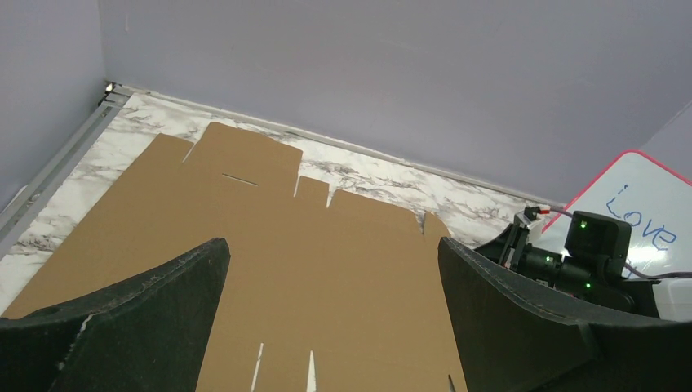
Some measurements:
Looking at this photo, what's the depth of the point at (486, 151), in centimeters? 84.6 cm
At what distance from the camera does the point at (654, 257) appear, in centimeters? 62.3 cm
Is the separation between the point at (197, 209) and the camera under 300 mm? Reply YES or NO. NO
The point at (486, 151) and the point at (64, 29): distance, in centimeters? 82.0 cm
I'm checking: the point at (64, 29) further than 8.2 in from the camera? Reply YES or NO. YES
